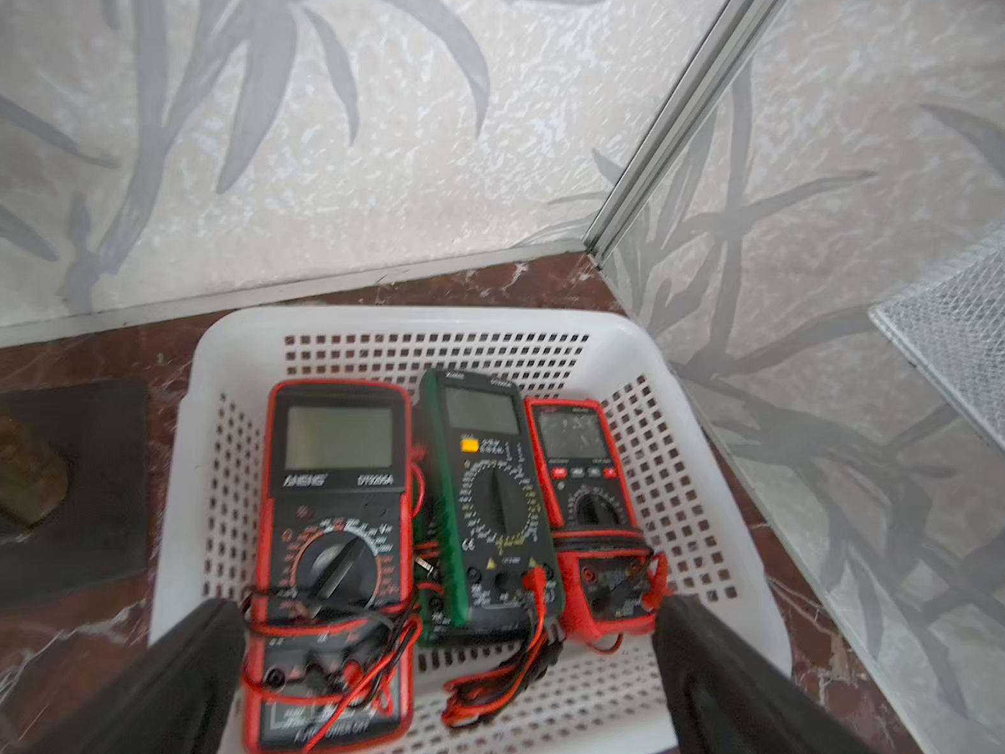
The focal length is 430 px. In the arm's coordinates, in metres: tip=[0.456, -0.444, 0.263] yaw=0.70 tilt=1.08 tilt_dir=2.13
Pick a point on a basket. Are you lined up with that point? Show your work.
Basket: at (435, 320)
Spot straight below the gripper: (369, 658)
Gap right in the picture ≈ 0.026 m
Gap up in the picture ≈ 0.200 m
Picture right, in the arm's axes = (cos(yaw), sin(yaw)) = (cos(0.70), sin(0.70)) = (0.765, 0.644)
Picture up, in the arm's axes = (-sin(yaw), cos(yaw)) = (-0.644, 0.765)
Move = gap right × picture right + gap up × picture up = 0.026 × (0.765, 0.644) + 0.200 × (-0.644, 0.765) = (-0.109, 0.170) m
Goal = tip + move = (0.456, -0.444) + (-0.109, 0.170) = (0.347, -0.274) m
Distance to move = √((-0.109)² + 0.170²) = 0.202 m
Lined up (within 0.02 m)? 0.202 ≥ 0.02, so no
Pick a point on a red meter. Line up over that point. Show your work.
Red meter: at (332, 526)
Spot straight below the gripper: (369, 658)
Gap right in the picture ≈ -0.028 m
Gap up in the picture ≈ 0.059 m
Picture right, in the arm's axes = (cos(yaw), sin(yaw)) = (cos(0.70), sin(0.70)) = (0.765, 0.644)
Picture up, in the arm's axes = (-sin(yaw), cos(yaw)) = (-0.644, 0.765)
Move = gap right × picture right + gap up × picture up = -0.028 × (0.765, 0.644) + 0.059 × (-0.644, 0.765) = (-0.059, 0.027) m
Goal = tip + move = (0.456, -0.444) + (-0.059, 0.027) = (0.397, -0.417) m
Distance to move = √((-0.059)² + 0.027²) = 0.065 m
Lined up already (within 0.02 m)? 0.065 ≥ 0.02, so no
